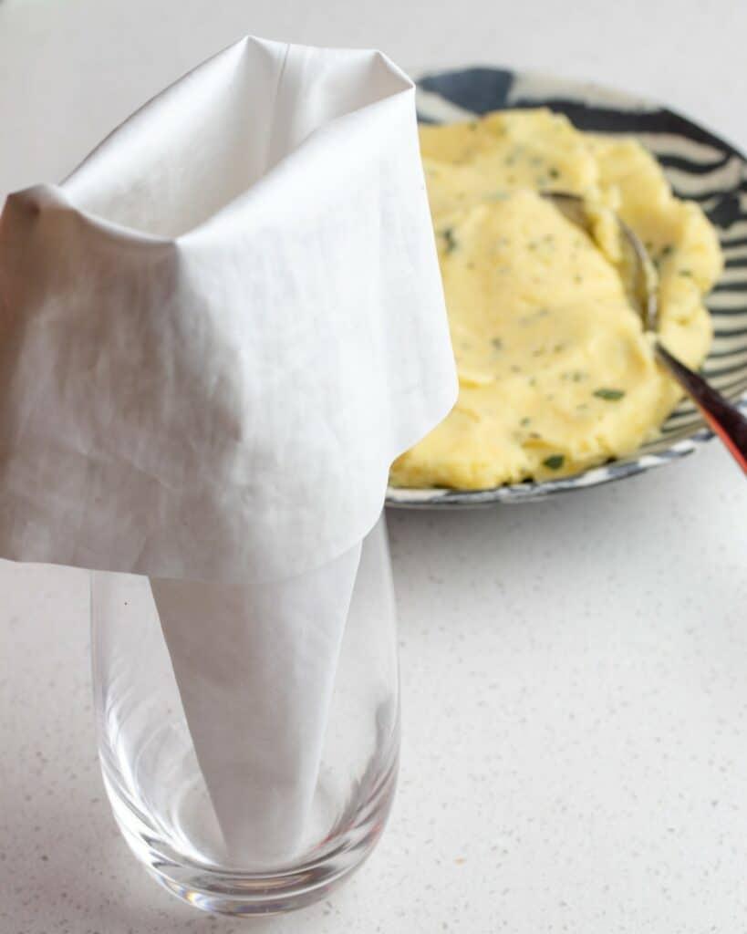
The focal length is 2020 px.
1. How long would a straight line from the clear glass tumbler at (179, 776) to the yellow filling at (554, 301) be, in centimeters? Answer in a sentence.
The clear glass tumbler at (179, 776) and the yellow filling at (554, 301) sit about 30.6 centimetres from each other.
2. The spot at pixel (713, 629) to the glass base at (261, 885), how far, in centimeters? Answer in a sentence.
Between the spot at pixel (713, 629) and the glass base at (261, 885), the distance is 18.8 centimetres.
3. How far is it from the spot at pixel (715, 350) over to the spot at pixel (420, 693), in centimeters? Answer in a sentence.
The spot at pixel (715, 350) and the spot at pixel (420, 693) sit about 21.4 centimetres from each other.
